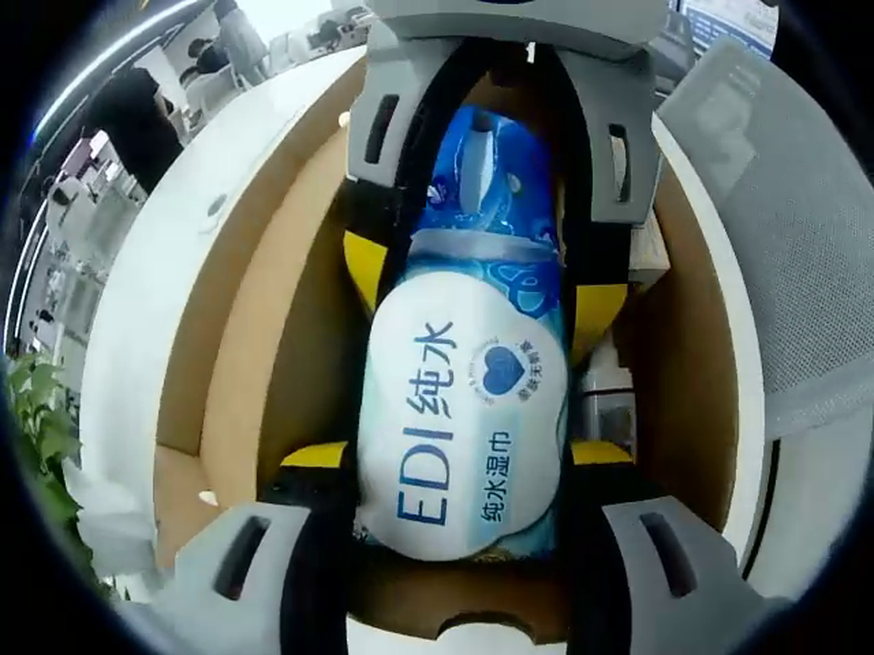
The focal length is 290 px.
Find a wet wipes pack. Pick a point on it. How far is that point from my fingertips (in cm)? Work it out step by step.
Where the fingertips would meet: at (443, 427), depth ≈ 12.4 cm
Wet wipes pack: at (466, 375), depth ≈ 9.6 cm
Forward = object depth − fingertip depth = 9.6 − 12.4 = -2.8 cm
Right of the fingertips ≈ 0.8 cm
Down from the fingertips ≈ -3.0 cm
Straight-line distance = √(forward² + right² + down²) = √((-2.8)² + 0.8² + (-3.0)²) = 4.2 cm
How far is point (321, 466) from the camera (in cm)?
7.9
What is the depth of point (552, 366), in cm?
9.6
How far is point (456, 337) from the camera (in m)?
0.102
